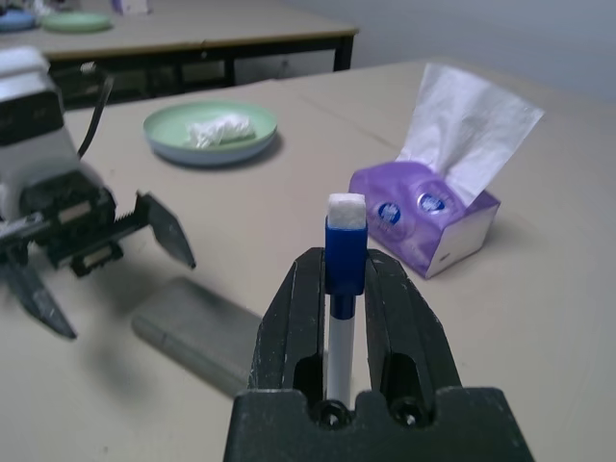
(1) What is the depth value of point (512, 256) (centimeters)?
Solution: 39.7cm.
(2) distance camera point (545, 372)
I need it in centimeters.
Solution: 28.8cm.
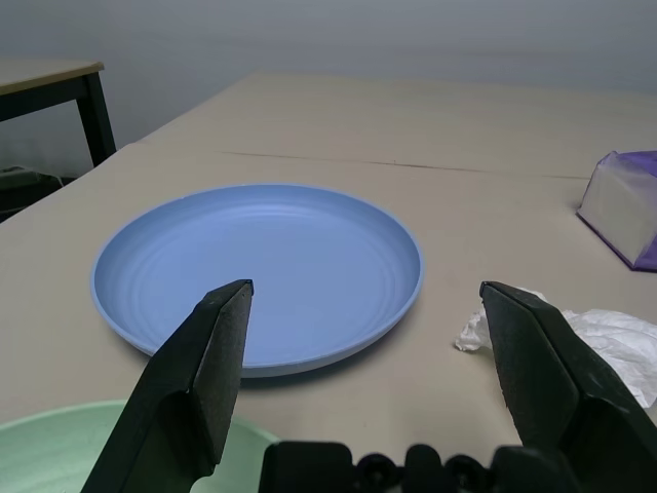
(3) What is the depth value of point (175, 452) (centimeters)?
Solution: 7.4cm.
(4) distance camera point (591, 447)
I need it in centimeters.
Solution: 7.2cm.
